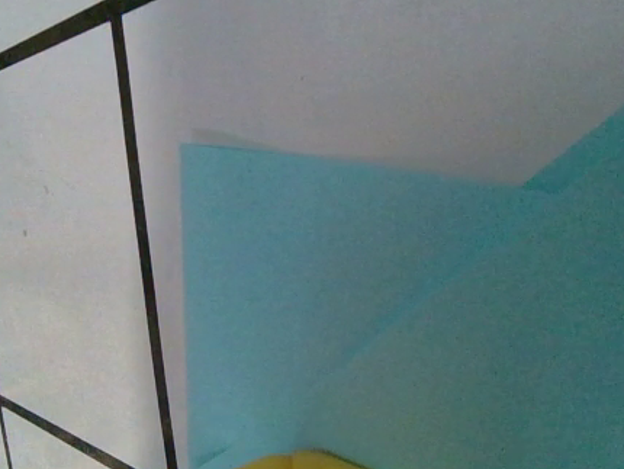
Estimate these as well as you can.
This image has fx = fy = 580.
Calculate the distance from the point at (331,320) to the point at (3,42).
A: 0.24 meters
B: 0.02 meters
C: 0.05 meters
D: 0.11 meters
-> D
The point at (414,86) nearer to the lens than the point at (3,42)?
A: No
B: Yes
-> B
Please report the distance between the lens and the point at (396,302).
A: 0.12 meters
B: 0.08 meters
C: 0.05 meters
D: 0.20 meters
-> B
